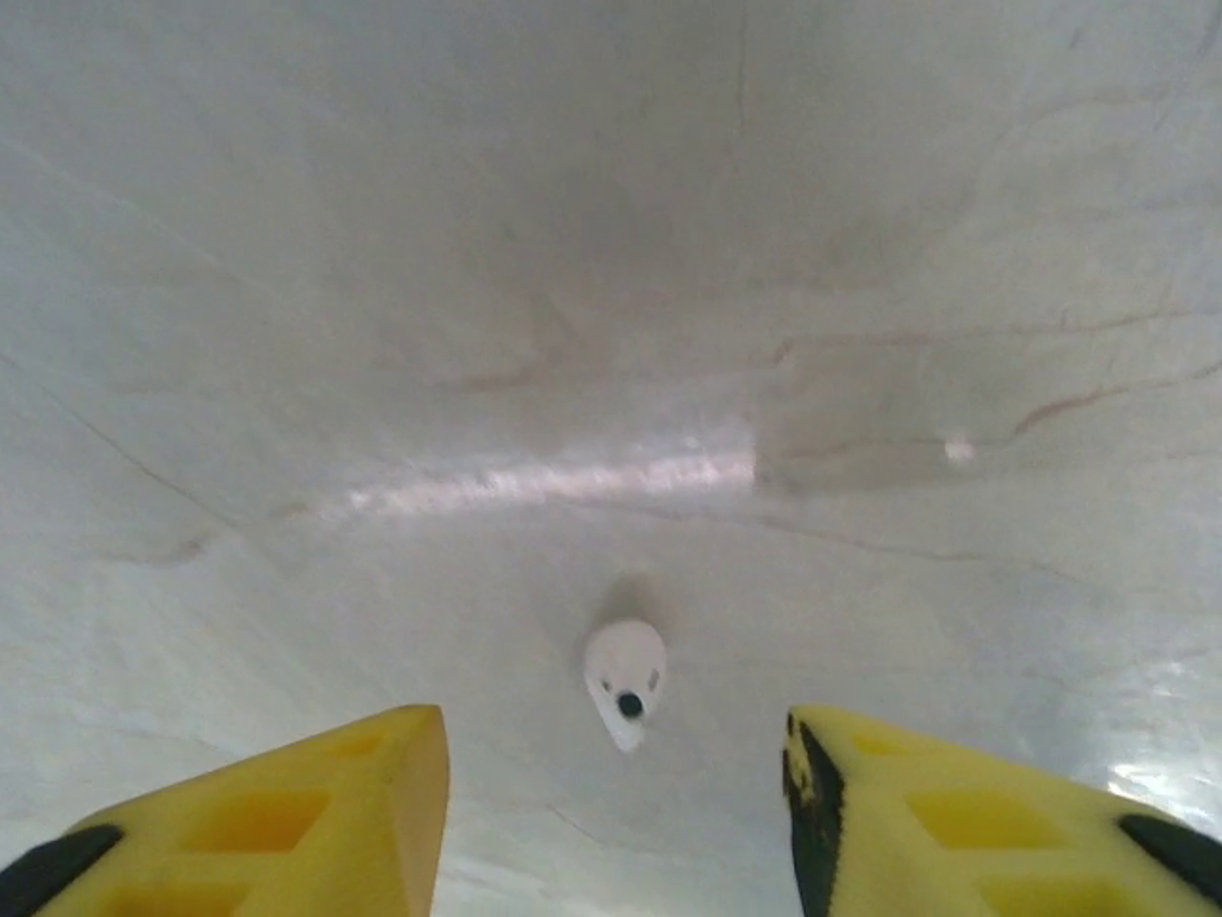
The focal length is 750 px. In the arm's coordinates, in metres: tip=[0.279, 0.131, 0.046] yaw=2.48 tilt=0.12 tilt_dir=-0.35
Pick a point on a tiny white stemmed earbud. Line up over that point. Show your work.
Tiny white stemmed earbud: at (625, 673)
Spot straight below the gripper: (635, 572)
Offset right in the picture ≈ -0.002 m
Offset up in the picture ≈ -0.015 m
Picture right, in the arm's axes = (cos(yaw), sin(yaw)) = (cos(2.48), sin(2.48)) = (-0.789, 0.614)
Picture up, in the arm's axes = (-sin(yaw), cos(yaw)) = (-0.614, -0.789)
Move = offset right × picture right + offset up × picture up = -0.002 × (-0.789, 0.614) + (-0.015) × (-0.614, -0.789) = (0.011, 0.011) m
Goal = tip + move = (0.279, 0.131) + (0.011, 0.011) = (0.290, 0.142) m
Distance to move = √(0.011² + 0.011²) = 0.016 m
Lined up before moving (within 0.02 m)? 0.016 < 0.02, so yes
